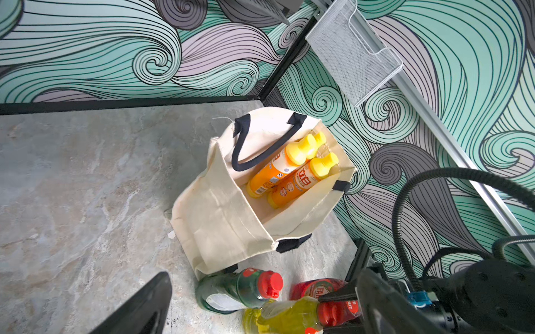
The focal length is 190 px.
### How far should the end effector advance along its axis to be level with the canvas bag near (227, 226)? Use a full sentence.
The forward offset of the canvas bag from the gripper's fingertips along the tool axis is 13.5 centimetres.

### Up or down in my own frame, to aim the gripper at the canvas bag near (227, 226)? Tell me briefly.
It's down in the gripper's frame.

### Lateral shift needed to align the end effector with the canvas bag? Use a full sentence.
Laterally, the canvas bag lies away from the gripper tips by 5.0 centimetres left.

